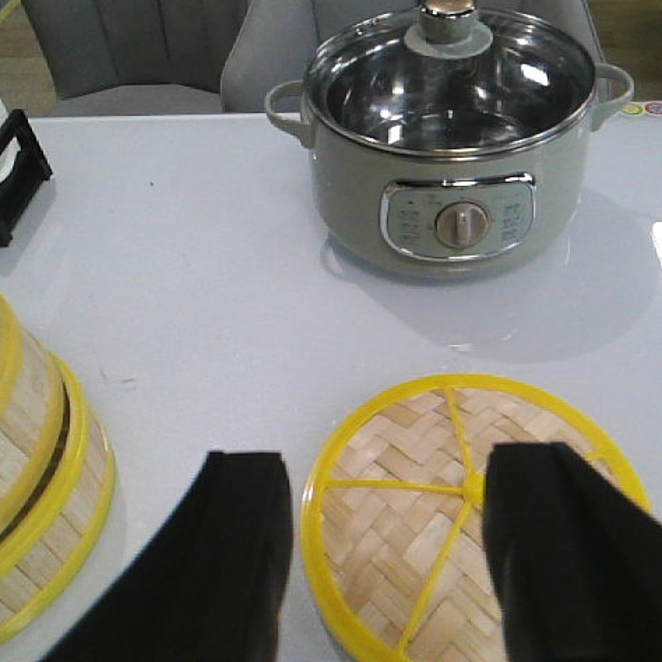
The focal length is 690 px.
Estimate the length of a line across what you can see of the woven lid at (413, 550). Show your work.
Physical size ≈ 22.0 cm
Endpoints: (334, 636), (556, 399)
Size in the image = sqrt((556 - 334)^2 + (636 - 399)^2) = 325 px
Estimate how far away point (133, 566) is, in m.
0.084
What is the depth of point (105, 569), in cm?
44.4
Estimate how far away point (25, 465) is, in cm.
37.9
